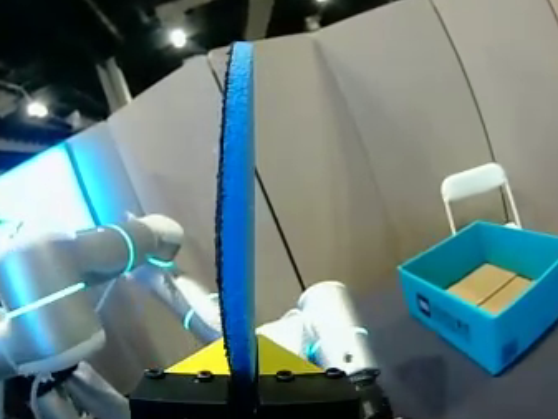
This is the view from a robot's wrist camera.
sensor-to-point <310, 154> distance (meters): 1.9
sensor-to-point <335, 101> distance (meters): 2.0
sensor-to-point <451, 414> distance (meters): 0.5
